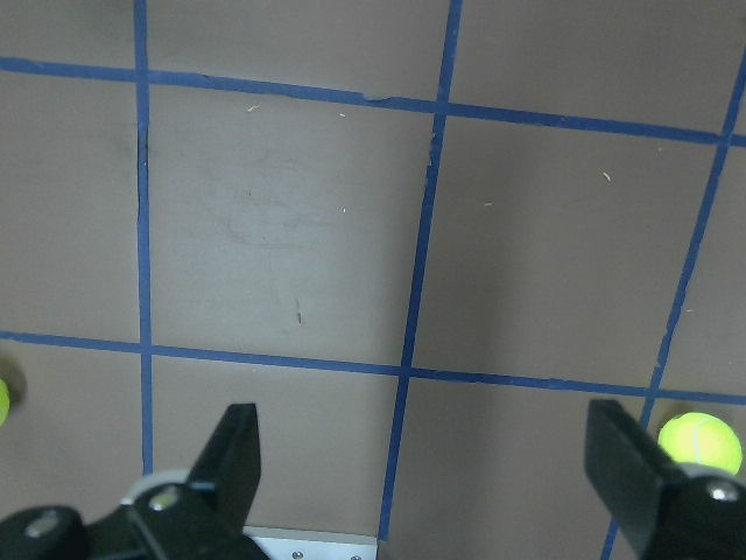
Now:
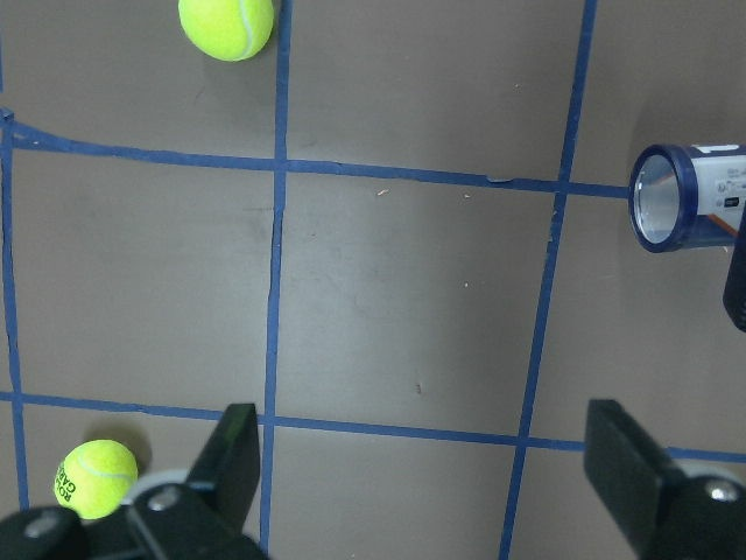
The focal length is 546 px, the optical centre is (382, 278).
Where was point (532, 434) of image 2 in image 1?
[414, 364]
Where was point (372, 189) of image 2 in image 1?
[242, 105]
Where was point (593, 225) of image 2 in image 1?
[474, 150]
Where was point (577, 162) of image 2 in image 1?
[456, 82]
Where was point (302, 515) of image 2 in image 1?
[185, 445]
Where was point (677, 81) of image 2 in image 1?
out of view
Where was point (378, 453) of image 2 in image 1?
[260, 383]
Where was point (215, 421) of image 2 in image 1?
[89, 350]
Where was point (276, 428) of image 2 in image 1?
[154, 357]
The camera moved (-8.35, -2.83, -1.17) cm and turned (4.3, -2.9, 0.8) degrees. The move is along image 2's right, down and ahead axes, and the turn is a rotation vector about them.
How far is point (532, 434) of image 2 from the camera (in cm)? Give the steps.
Match in image 1: (414, 364)
Lens distortion: small
Without the rotation = (414, 364) rotated by (-4.3, 2.9, -0.8) degrees = (444, 406)
Disparity in x = 444 - 532 = -88 px
Pixels from centre = 444 - 382 = 62 px
Depth = (focal length * move right - pixels from centre * move ahead) / disparity = (546 * (-8.35) - 62 * (-1.17)) / (-88) = (-4559.1 - (-72.54)) / (-88) = -4486.56 / (-88) = 51.0 cm
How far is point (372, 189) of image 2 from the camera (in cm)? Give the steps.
Match in image 1: (242, 105)
Lens distortion: small
Without the rotation = (242, 105) rotated by (-4.3, 2.9, -0.8) degrees = (272, 153)
Disparity in x = 272 - 372 = -100 px
Pixels from centre = 272 - 382 = -110 px
Depth = (focal length * move right - pixels from centre * move ahead) / disparity = (546 * (-8.35) - (-110) * (-1.17)) / (-100) = (-4559.1 - 128.7) / (-100) = -4687.8 / (-100) = 46.9 cm
